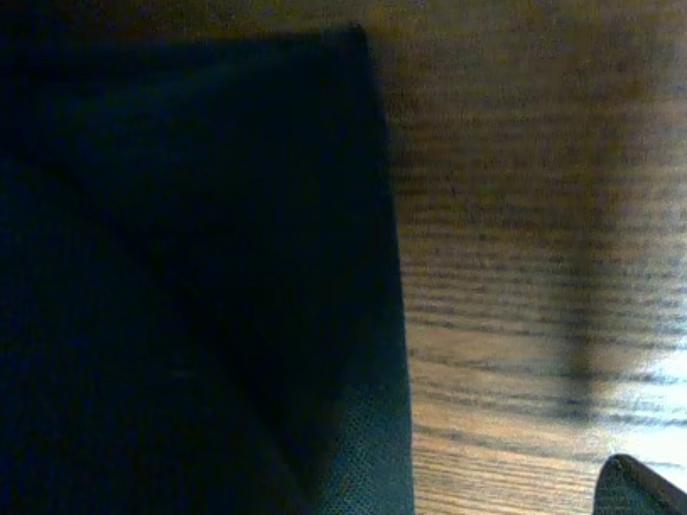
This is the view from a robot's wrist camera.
Prompt: Under 4 centimetres from my fingertips to the black fabric seen at (159, 264)? True or false?
Response: false

